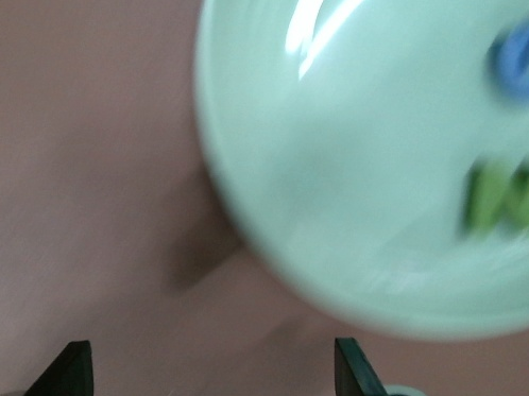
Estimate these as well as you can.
Query: how far to the pale mint green plate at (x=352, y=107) from the fingertips
(A) 4.4 inches
(B) 8.5 inches
Result: A
